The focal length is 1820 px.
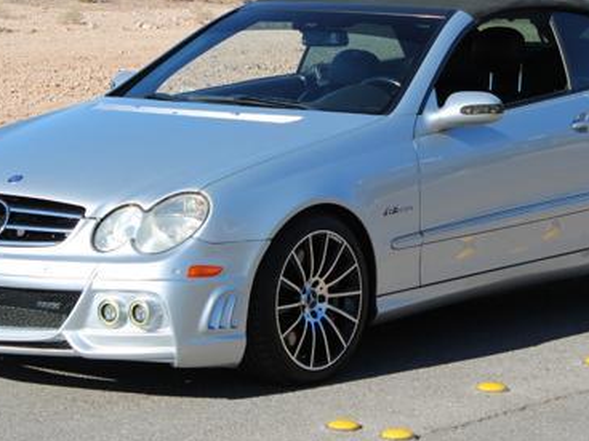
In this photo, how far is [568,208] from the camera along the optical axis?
8038mm

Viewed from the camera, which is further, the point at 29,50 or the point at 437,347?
the point at 29,50

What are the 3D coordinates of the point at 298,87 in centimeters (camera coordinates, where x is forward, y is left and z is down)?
(786, -2, -58)

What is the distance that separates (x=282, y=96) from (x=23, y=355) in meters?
1.61

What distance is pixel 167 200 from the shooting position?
660 cm

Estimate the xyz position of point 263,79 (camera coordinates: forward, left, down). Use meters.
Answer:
(8.14, 0.14, -0.63)

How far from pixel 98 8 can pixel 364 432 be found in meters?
34.7

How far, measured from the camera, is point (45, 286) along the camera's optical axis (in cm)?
653

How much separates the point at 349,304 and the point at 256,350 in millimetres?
516

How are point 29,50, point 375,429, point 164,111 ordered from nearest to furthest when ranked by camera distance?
point 375,429, point 164,111, point 29,50

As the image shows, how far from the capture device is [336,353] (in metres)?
7.10

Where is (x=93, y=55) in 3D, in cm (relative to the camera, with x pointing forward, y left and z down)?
(2707, 298, -246)

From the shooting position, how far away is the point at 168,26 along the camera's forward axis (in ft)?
112

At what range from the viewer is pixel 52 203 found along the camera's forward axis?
6.68 metres

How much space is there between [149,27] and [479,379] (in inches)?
1066

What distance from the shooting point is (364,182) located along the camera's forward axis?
7.08m

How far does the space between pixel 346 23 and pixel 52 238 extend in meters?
2.02

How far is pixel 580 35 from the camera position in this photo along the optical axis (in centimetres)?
849

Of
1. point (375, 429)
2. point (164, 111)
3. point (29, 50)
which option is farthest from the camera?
point (29, 50)

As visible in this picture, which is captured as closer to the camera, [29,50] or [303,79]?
[303,79]

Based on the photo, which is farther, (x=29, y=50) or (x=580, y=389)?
(x=29, y=50)

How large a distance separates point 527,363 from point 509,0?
1.72m

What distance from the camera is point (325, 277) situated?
23.0ft
